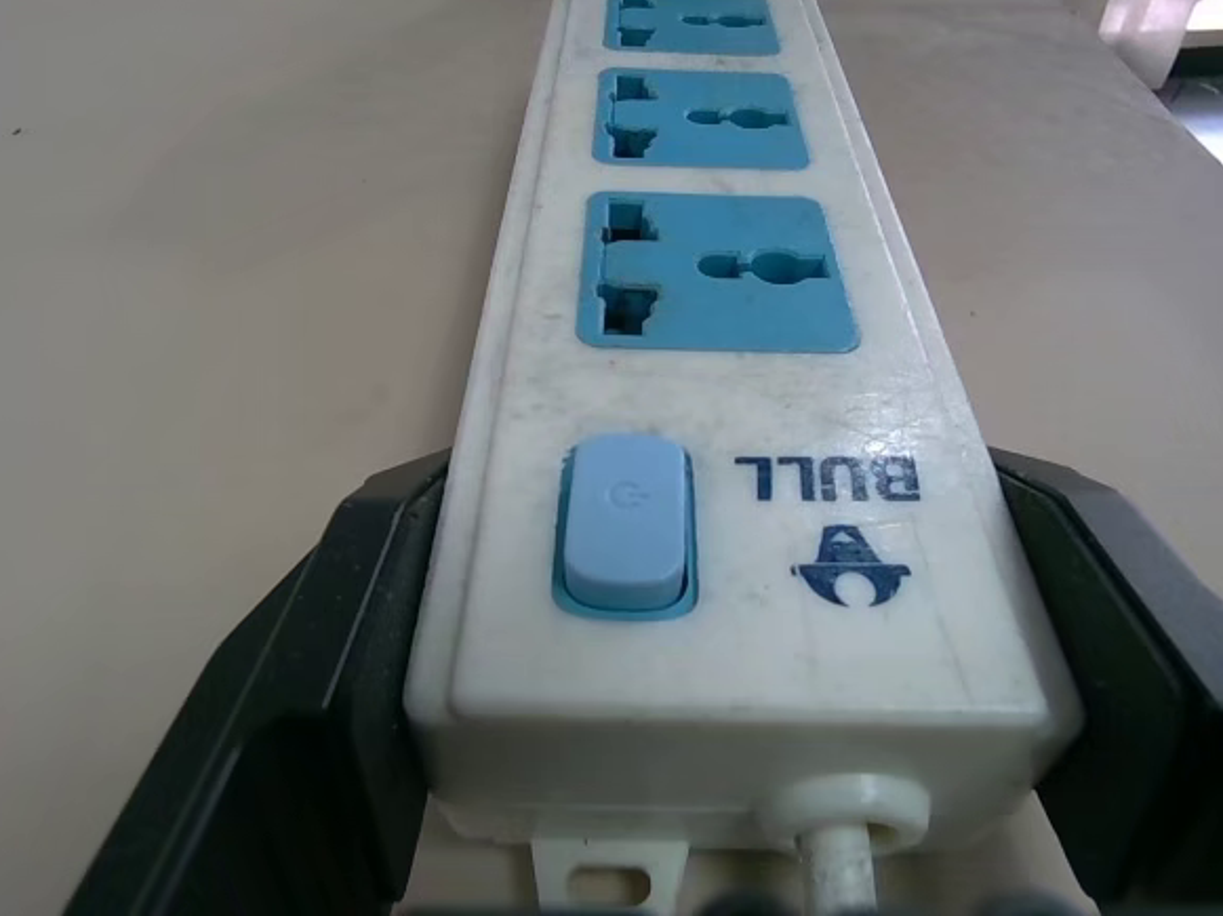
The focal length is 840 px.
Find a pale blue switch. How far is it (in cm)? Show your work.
Location: (628, 516)
Edge pixels: (565, 522), (687, 522)
Apparent size = 687 - 565 = 122 px
Physical size ≈ 1.1 cm
Depth = focal length * physical size / apparent size = 840 * 1.1 / 122 = 7.6 cm
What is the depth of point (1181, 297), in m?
0.15
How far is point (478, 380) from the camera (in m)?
0.09
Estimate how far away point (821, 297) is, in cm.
10.3
